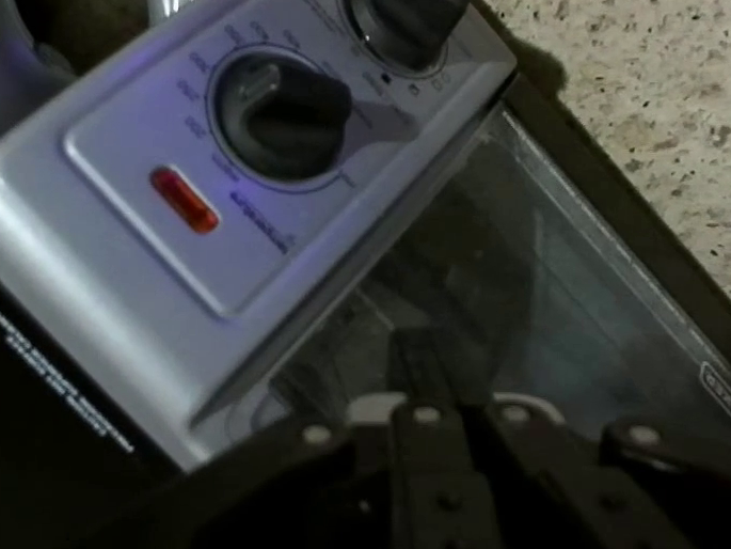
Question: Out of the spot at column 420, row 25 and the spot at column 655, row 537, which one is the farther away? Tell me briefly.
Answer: It's the spot at column 420, row 25.

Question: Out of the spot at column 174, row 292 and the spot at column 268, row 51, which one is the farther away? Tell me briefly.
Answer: It's the spot at column 268, row 51.

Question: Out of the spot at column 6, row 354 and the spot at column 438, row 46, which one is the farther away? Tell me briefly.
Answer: It's the spot at column 438, row 46.

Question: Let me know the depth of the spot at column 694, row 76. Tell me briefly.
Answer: Roughly 301 millimetres from the viewpoint.

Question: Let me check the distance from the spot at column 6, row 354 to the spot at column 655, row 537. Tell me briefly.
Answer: I'd say 169 millimetres.

